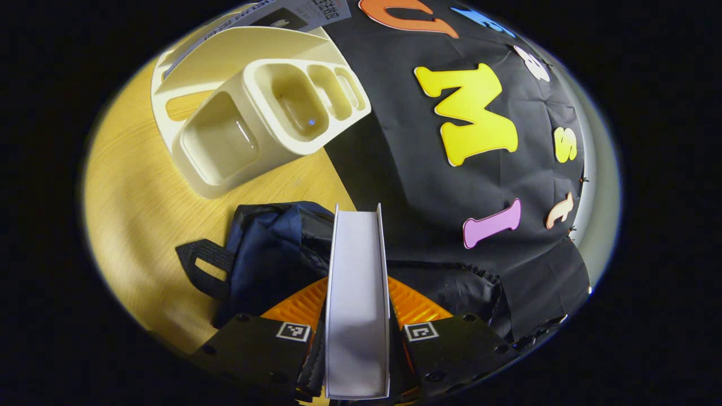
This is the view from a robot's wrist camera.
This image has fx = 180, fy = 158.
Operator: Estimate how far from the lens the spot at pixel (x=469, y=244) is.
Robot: Approx. 61.2 cm
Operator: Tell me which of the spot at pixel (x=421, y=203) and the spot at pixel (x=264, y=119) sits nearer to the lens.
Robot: The spot at pixel (x=264, y=119)
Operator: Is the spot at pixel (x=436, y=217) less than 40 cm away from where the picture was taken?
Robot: No
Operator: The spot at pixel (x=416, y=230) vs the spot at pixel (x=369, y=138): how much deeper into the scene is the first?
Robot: Approx. 17.9 cm
